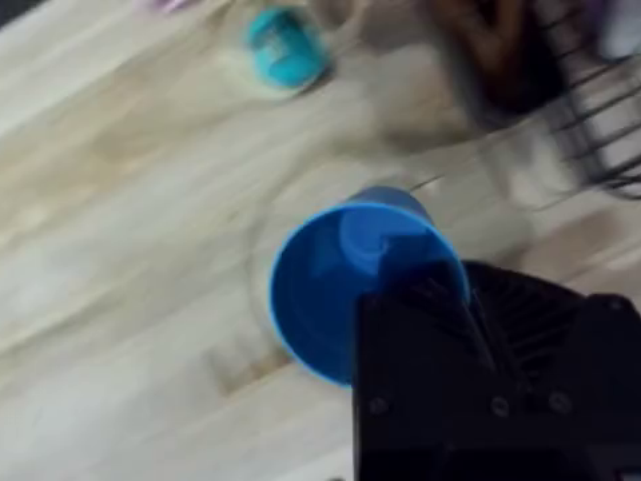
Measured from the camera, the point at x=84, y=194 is 19.0 inches away.
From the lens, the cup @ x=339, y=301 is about 8.2 inches away.
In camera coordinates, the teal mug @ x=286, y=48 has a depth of 14.1 inches.
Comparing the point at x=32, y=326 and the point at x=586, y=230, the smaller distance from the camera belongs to the point at x=586, y=230.
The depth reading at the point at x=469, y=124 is 16.8 inches.
